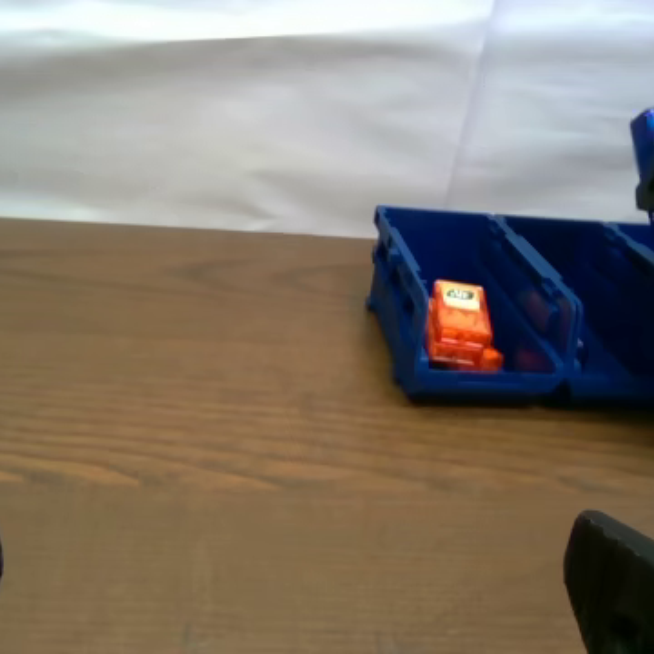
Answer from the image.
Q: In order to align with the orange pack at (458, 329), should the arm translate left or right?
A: Right.
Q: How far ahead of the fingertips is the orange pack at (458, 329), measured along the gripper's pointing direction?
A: About 30 cm.
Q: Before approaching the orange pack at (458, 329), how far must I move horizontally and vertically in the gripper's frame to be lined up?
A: Right: 11 cm; down: 11 cm.
